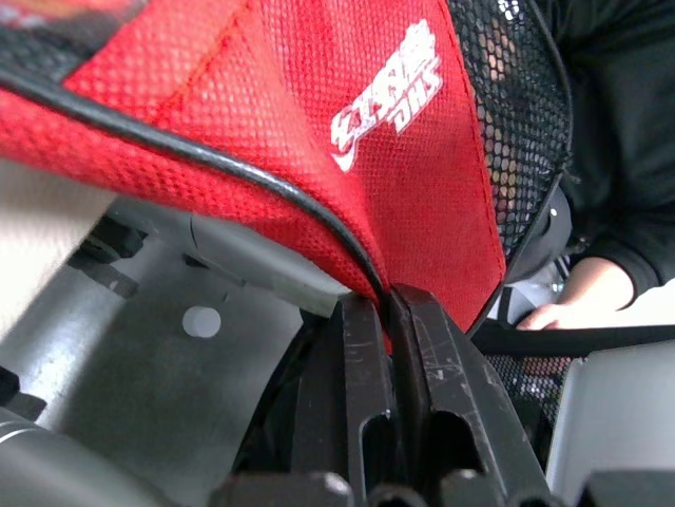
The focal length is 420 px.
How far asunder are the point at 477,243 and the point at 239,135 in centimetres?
11.2

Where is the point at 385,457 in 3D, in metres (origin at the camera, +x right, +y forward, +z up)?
(0.008, 0.063, -0.031)

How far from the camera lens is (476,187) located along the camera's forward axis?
14.1 centimetres

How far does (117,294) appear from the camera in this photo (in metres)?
0.659

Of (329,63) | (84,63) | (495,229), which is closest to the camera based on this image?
(84,63)

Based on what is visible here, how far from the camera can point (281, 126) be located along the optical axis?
0.065 m

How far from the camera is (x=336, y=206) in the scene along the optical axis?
0.075 meters

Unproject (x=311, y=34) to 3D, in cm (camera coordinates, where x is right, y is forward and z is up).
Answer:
(-0.6, 9.3, 5.0)

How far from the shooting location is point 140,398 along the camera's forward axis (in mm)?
675

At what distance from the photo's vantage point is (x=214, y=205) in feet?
0.205

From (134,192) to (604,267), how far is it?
62.5 cm

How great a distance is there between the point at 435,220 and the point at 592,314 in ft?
1.592

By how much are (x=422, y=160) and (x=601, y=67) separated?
49.0 centimetres

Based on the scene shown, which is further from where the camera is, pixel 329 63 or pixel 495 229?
pixel 495 229

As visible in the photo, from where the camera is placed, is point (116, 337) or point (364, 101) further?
point (116, 337)

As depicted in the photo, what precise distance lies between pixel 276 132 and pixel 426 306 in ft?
0.140

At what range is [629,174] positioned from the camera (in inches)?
20.73

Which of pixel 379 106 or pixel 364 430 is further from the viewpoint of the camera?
pixel 379 106

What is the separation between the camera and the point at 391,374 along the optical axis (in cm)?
7.6

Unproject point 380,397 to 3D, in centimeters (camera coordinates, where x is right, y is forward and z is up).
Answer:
(0.7, 6.2, -2.1)

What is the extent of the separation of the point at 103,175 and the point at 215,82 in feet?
0.067

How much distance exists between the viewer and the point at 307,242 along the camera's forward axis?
0.075m

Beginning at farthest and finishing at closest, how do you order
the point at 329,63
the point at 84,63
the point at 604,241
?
the point at 604,241
the point at 329,63
the point at 84,63
